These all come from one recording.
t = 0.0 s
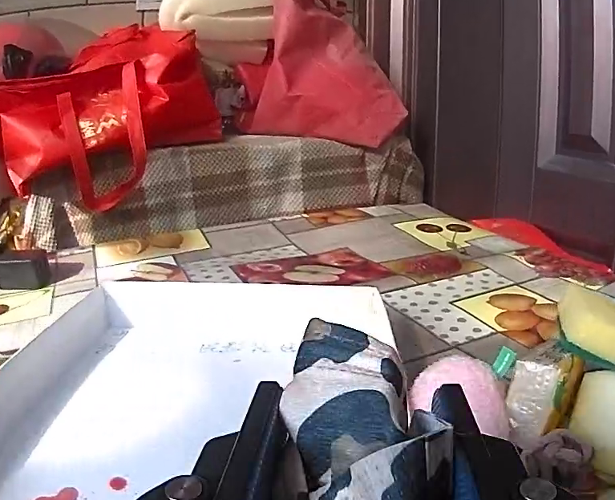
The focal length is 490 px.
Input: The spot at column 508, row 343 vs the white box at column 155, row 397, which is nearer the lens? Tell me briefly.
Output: That would be the white box at column 155, row 397.
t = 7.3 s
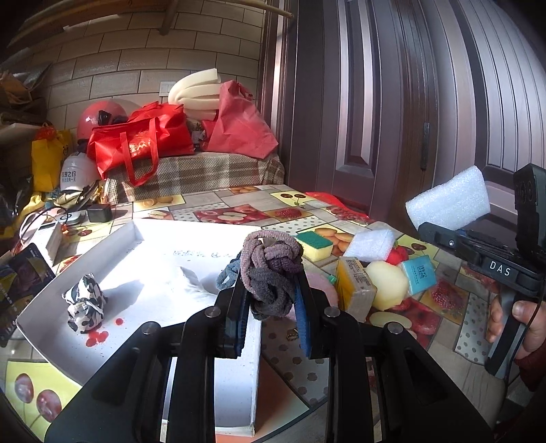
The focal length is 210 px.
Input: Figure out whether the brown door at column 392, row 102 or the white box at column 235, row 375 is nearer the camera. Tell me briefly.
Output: The white box is nearer the lens.
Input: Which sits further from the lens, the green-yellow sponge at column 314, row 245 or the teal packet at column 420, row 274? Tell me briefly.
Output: Farther: the green-yellow sponge
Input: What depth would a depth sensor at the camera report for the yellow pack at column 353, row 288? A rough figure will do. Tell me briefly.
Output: The yellow pack at column 353, row 288 sits about 19 cm away.
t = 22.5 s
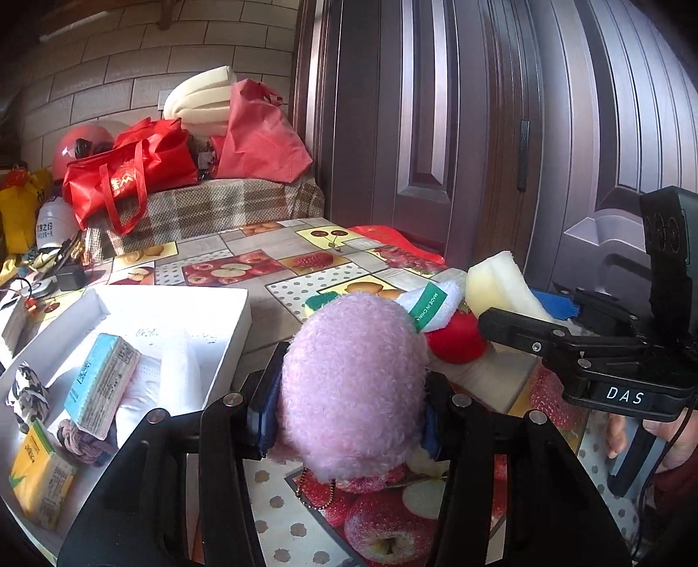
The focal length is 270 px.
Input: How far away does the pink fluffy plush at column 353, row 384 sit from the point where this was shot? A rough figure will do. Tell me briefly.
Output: Roughly 7 cm from the viewpoint.
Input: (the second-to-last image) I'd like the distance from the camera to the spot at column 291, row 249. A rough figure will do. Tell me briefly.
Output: 10 cm.
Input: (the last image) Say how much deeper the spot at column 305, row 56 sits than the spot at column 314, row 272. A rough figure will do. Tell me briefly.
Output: About 30 cm further away.
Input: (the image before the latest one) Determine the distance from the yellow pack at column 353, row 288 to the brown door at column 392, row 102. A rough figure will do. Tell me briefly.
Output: Just about 75 cm.
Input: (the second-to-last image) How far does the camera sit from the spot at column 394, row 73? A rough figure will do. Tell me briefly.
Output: It's roughly 53 cm from the lens.
